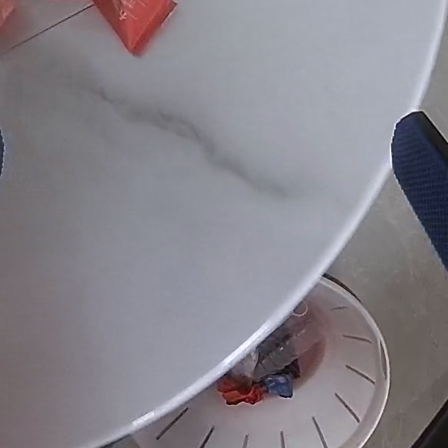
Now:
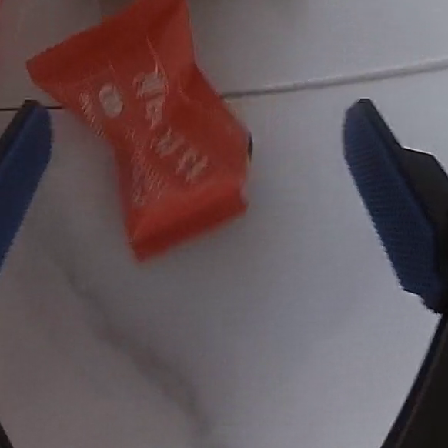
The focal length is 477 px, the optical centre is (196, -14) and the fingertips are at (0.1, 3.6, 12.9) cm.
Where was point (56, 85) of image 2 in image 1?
out of view
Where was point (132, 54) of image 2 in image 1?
out of view
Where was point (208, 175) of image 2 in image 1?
out of view
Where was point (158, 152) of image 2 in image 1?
out of view
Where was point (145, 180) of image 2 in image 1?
[122, 3]
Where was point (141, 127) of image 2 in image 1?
out of view
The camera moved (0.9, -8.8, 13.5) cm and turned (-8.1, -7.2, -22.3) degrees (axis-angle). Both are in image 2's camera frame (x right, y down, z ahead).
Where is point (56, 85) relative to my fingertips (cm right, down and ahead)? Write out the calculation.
Same point in image 1: out of view, so can't triangulate
Depth by eye: about 13.7 cm
Right of the camera: about -4.2 cm
Down from the camera: about 3.0 cm
From the fingertips = (right, down, depth) - fingertips = (-4.2, 3.0, 13.7) - (0.1, 3.6, 12.9) = (-4.3, -0.6, 0.8) cm
Would closing now pinch that exact spot? maybe
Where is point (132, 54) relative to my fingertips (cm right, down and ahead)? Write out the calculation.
Same point in image 1: out of view, so can't triangulate
Depth by eye: about 13.5 cm
Right of the camera = (x - centre x) * depth / focal length = (132 - 196) * 13.5 / 477 = -1.8 cm
Down from the camera = (y - centre y) * depth / focal length = (54 - (-14)) * 13.5 / 477 = 1.9 cm
From the fingertips = (right, down, depth) - fingertips = (-1.8, 1.9, 13.5) - (0.1, 3.6, 12.9) = (-1.9, -1.7, 0.6) cm
Would closing now pinch that exact spot? maybe
